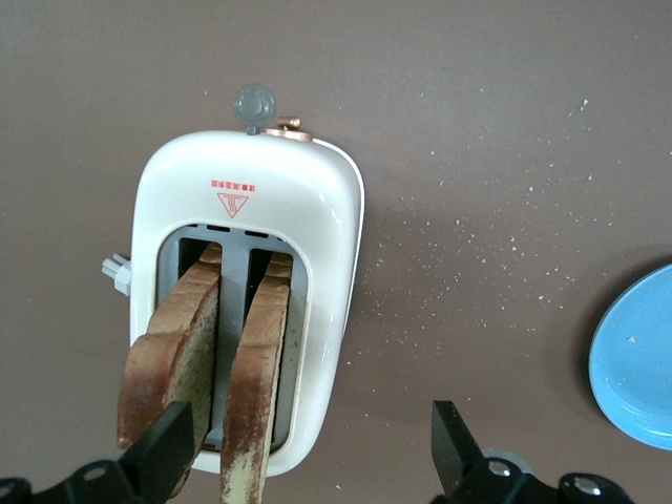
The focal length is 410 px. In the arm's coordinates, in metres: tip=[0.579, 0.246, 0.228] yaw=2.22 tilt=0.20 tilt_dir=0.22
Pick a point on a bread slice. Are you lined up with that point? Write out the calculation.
Bread slice: pixel (255, 372)
Where the gripper would land: (332, 327)
Gap right in the picture ~ -0.027 m
Gap up in the picture ~ 0.011 m (measured parallel to the ground, though from here the point appears below the landing spot)
Picture right, in the arm's axes = (cos(yaw), sin(yaw)) = (cos(2.22), sin(2.22)) = (-0.605, 0.797)
Picture up, in the arm's axes = (-sin(yaw), cos(yaw)) = (-0.797, -0.605)
Move = gap right * picture right + gap up * picture up = -0.027 * (-0.605, 0.797) + 0.011 * (-0.797, -0.605) = (0.008, -0.028) m
Goal = tip + move = (0.579, 0.246) + (0.008, -0.028) = (0.587, 0.218) m
Distance to move = sqrt(0.008**2 + (-0.028)**2) = 0.029 m
Lined up (within 0.02 m)? 0.029 >= 0.02, so no
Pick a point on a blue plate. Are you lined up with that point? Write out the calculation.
Blue plate: pixel (631, 351)
Where the gripper would land: (332, 327)
Gap right in the picture ~ 0.271 m
Gap up in the picture ~ -0.093 m
Picture right, in the arm's axes = (cos(yaw), sin(yaw)) = (cos(2.22), sin(2.22)) = (-0.605, 0.797)
Picture up, in the arm's axes = (-sin(yaw), cos(yaw)) = (-0.797, -0.605)
Move = gap right * picture right + gap up * picture up = 0.271 * (-0.605, 0.797) + (-0.093) * (-0.797, -0.605) = (-0.090, 0.272) m
Goal = tip + move = (0.579, 0.246) + (-0.090, 0.272) = (0.489, 0.518) m
Distance to move = sqrt((-0.090)**2 + 0.272**2) = 0.287 m
Lined up (within 0.02 m)? 0.287 >= 0.02, so no
